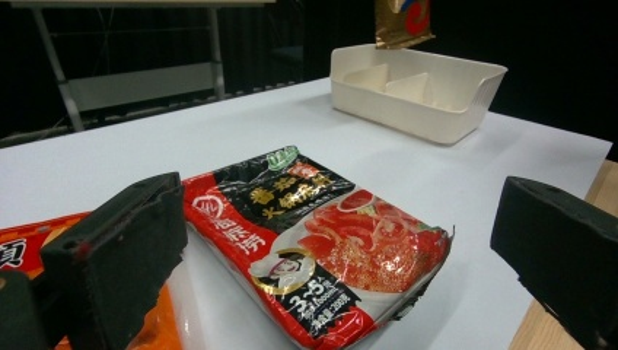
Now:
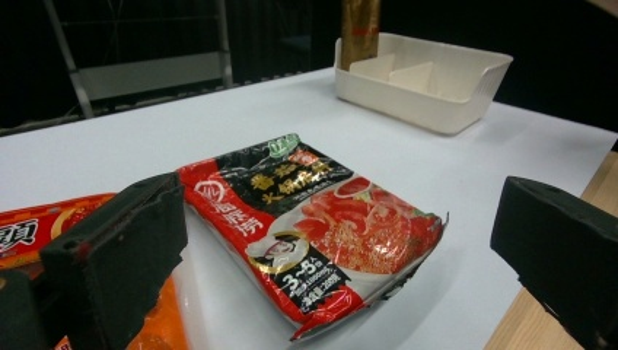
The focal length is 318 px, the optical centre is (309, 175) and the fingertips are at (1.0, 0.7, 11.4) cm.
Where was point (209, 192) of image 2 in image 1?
[208, 208]
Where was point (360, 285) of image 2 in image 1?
[370, 305]
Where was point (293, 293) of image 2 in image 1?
[302, 316]
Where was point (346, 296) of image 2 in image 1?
[357, 318]
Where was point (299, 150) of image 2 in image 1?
[298, 163]
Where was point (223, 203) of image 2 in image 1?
[222, 219]
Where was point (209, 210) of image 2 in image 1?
[208, 227]
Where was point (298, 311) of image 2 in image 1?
[307, 335]
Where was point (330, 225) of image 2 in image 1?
[335, 241]
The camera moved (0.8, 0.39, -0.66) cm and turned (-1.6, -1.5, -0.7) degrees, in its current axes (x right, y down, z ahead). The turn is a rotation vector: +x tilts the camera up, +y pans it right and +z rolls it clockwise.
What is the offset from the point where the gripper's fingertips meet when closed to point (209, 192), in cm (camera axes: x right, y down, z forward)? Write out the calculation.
In image 1: (208, 208)
Lens distortion: small
Without the rotation = (208, 208) rotated by (1.6, 1.5, 0.7) degrees = (217, 198)
Disparity in x = 217 - 209 = 8 px, too small to triangulate
Depth ≈ 27.5 cm
Right of the camera = (x - centre x) × depth / focal length = (209 - 309) × 27.5 / 318 = -8.6 cm
Down from the camera = (y - centre y) × depth / focal length = (192 - 175) × 27.5 / 318 = 1.5 cm
Offset = (right, down, depth) - fingertips = (-8.6, 1.5, 27.5) - (1.0, 0.7, 11.4) = (-9.6, 0.8, 16.1) cm
If I closed now, would that point be between the fingertips? no
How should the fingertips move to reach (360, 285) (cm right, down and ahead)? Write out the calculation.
In image 1: (370, 305)
Lens distortion: small
Without the rotation = (370, 305) rotated by (1.6, 1.5, 0.7) degrees = (376, 296)
Disparity in x = 376 - 360 = 16 px
Pixels from centre = 376 - 309 = 67 px
Depth = (focal length × move right - pixels from centre × move ahead) / disparity = (318 × 0.8 - 67 × (-0.66)) / 16 = (254.4 - (-44.22)) / 16 = 298.62 / 16 = 18.7 cm
Right of the camera = (x - centre x) × depth / focal length = (360 - 309) × 18.7 / 318 = 3.0 cm
Down from the camera = (y - centre y) × depth / focal length = (285 - 175) × 18.7 / 318 = 6.5 cm
Offset = (right, down, depth) - fingertips = (3.0, 6.5, 18.7) - (1.0, 0.7, 11.4) = (2.0, 5.8, 7.3) cm
If I closed now, would that point be between the fingertips? no
